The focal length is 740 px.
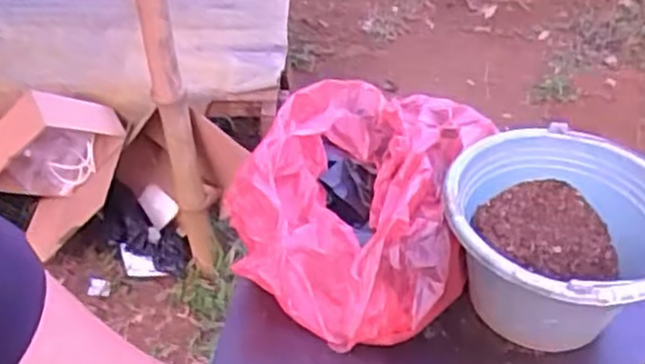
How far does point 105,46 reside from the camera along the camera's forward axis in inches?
74.47

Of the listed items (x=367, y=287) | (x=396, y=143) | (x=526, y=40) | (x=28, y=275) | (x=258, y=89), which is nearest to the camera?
(x=28, y=275)

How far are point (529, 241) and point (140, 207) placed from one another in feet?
3.910

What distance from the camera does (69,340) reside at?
0.930 feet

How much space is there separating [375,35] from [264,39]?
912 mm

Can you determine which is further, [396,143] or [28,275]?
[396,143]

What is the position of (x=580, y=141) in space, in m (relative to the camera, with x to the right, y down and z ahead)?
(0.302, -0.048, 0.881)

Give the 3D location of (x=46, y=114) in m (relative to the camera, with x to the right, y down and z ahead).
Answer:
(-0.618, -0.151, 1.642)

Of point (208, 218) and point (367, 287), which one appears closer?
point (367, 287)

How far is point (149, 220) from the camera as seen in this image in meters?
1.861

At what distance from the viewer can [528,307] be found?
78.8cm

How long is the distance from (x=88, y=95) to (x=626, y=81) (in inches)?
69.16

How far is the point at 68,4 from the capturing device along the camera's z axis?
6.514 ft

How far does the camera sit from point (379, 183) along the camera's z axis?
963 millimetres

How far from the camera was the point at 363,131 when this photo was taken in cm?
105.4

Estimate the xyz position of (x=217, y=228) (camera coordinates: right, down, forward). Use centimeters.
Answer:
(-26.5, 11.7, 186.2)

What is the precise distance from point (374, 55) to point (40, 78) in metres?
1.247

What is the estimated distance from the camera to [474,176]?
2.887 feet

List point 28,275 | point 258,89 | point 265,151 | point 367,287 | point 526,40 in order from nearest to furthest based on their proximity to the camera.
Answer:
1. point 28,275
2. point 367,287
3. point 265,151
4. point 258,89
5. point 526,40

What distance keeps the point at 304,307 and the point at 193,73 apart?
108.1 centimetres

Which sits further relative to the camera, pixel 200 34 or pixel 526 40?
pixel 526 40

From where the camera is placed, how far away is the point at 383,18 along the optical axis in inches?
109.33

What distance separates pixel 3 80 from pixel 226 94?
56.6 centimetres
